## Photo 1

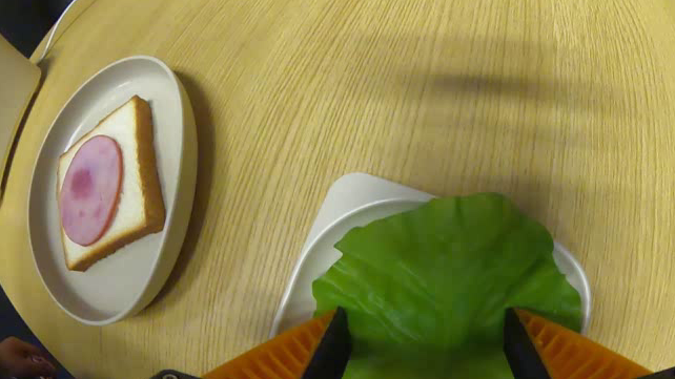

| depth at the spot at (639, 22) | 15.5 centimetres |
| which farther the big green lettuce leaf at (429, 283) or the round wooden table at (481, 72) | The round wooden table |
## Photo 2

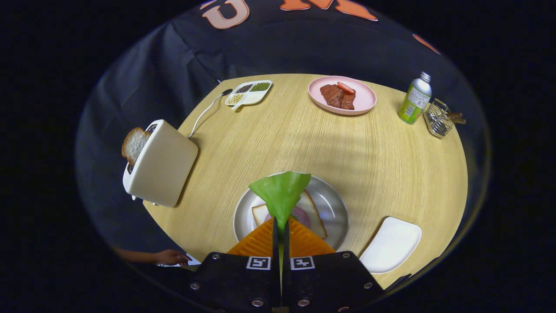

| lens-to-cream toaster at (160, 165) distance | 23.9 centimetres |
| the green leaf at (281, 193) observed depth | 14.3 centimetres |
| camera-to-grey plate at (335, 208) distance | 21.5 centimetres |
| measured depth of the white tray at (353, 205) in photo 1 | 17.4 centimetres |
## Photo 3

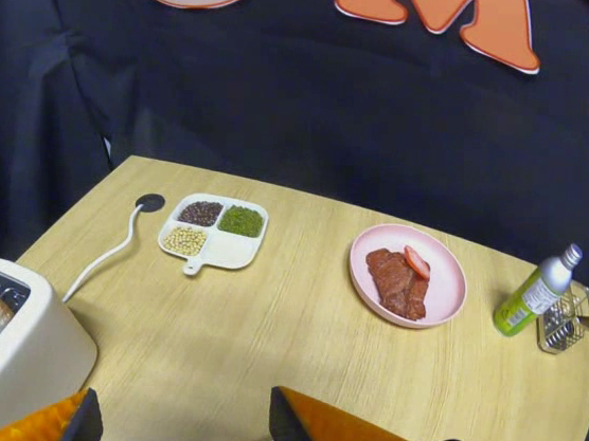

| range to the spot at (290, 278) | 48.9 centimetres |
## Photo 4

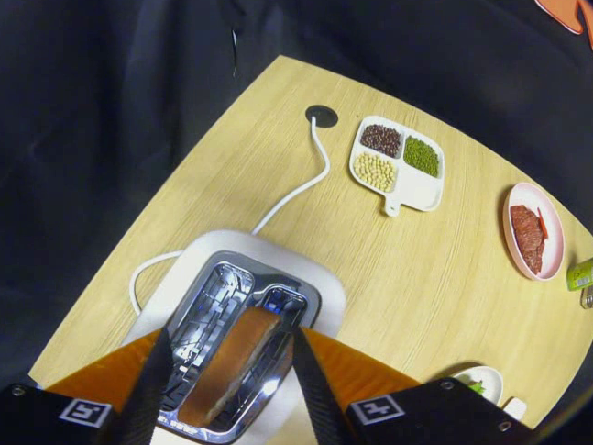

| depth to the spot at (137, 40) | 47.1 centimetres |
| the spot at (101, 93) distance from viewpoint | 49.1 centimetres |
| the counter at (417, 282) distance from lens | 37.5 centimetres |
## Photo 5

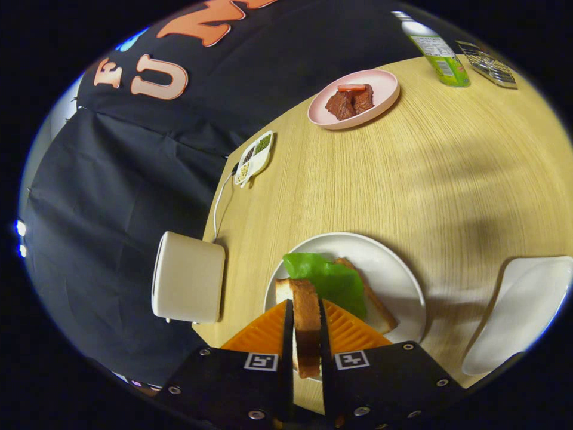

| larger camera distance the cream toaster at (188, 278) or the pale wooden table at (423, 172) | The cream toaster |
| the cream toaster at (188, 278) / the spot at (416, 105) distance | 53.3 centimetres |
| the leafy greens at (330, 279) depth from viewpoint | 16.7 centimetres |
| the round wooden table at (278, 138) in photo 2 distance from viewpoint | 33.1 centimetres |
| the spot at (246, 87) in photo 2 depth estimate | 47.0 centimetres |
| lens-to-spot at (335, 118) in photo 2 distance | 32.1 centimetres |
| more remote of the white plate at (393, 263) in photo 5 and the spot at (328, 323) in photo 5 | The white plate at (393, 263) in photo 5 |
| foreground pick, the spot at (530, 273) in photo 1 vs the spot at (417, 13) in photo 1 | The spot at (530, 273) in photo 1 |
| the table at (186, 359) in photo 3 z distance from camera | 36.2 centimetres |
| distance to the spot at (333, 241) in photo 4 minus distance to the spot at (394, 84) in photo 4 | -23.7 centimetres |
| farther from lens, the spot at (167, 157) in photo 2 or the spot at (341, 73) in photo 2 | The spot at (341, 73) in photo 2 |
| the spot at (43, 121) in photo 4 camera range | 38.7 centimetres |
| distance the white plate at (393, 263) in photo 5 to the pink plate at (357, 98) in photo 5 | 31.5 centimetres |
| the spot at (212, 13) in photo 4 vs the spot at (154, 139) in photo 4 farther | The spot at (154, 139) in photo 4 |
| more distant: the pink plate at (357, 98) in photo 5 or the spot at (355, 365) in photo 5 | The pink plate at (357, 98) in photo 5 |
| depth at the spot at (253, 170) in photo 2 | 30.6 centimetres |
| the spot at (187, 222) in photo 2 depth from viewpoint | 28.1 centimetres |
